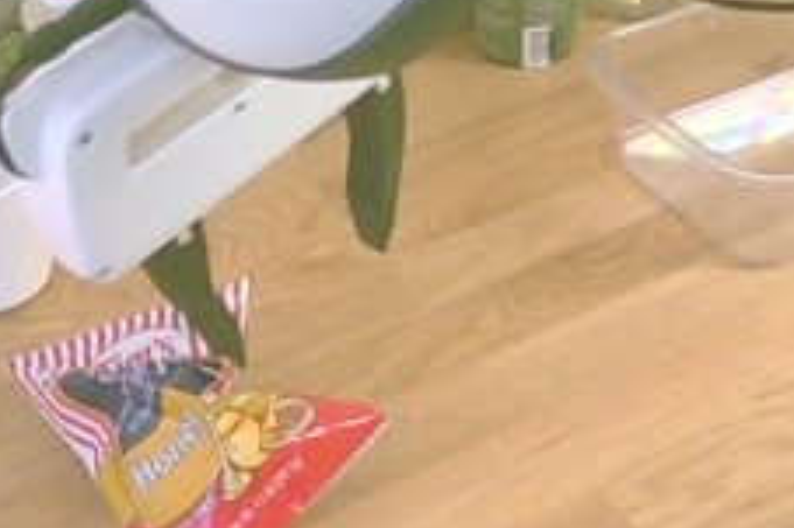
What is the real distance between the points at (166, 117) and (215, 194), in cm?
4.3
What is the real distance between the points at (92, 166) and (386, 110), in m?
0.155
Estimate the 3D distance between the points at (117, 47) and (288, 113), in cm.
8.0
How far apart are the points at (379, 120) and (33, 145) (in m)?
0.166
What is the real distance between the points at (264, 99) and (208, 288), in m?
0.083
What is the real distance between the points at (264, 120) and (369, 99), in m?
0.067
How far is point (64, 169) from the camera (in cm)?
45.5
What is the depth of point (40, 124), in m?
0.451
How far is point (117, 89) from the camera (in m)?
0.451
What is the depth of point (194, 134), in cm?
48.5
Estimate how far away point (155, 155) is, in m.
0.476
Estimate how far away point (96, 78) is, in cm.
45.3
